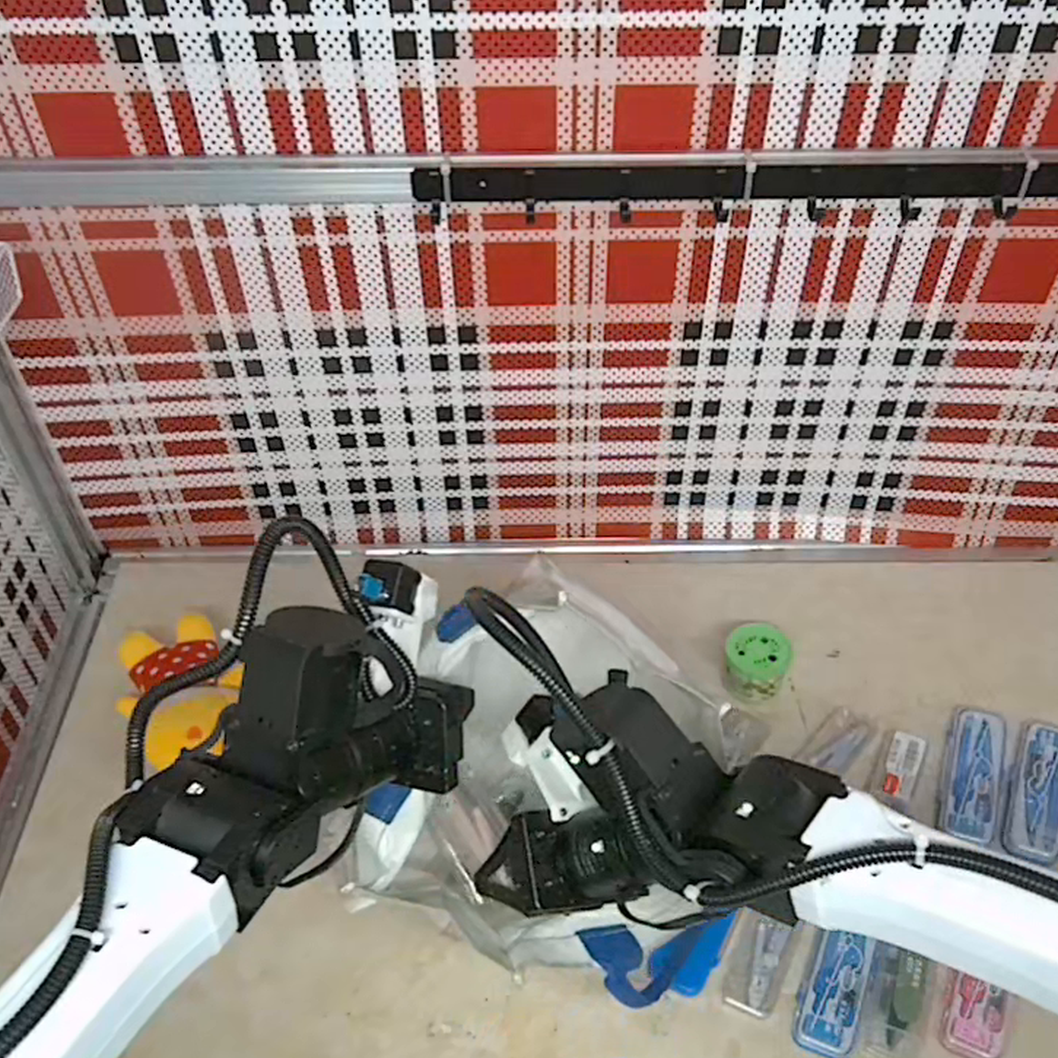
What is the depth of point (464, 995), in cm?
90.7
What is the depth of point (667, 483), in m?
1.231
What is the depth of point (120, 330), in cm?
104.6
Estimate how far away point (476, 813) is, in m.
0.800
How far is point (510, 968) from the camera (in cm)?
72.0
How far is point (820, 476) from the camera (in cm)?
122.7
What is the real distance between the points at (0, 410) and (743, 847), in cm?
89.1
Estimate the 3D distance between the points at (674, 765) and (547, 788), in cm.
12.3
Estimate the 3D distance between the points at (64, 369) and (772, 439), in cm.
74.7
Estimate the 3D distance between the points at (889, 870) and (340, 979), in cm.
54.1
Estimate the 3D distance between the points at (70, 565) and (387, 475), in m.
0.384
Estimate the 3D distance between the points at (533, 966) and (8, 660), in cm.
72.0
